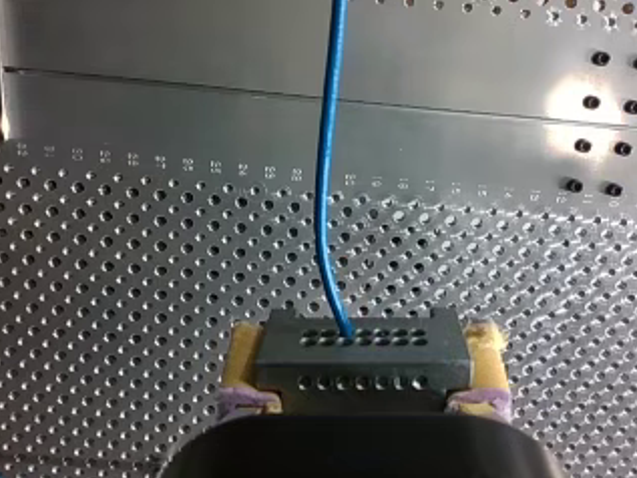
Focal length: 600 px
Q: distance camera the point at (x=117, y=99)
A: 45.6 cm
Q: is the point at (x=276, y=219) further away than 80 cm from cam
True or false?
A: false
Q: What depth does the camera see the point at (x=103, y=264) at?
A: 49.2 cm
